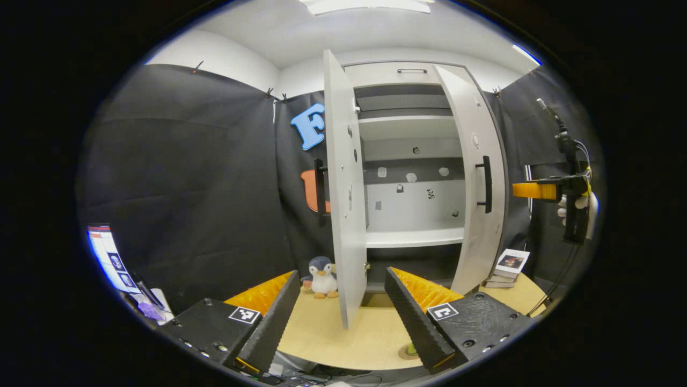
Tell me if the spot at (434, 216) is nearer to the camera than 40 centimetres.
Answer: No.
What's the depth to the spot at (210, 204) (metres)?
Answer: Approx. 0.652 metres.
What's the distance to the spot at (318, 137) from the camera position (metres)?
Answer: Approx. 1.051 metres.
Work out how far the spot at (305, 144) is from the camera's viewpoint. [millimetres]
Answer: Approx. 1069 millimetres.
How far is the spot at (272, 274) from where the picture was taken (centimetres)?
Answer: Approx. 98.1 centimetres.
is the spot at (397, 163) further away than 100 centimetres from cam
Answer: No.
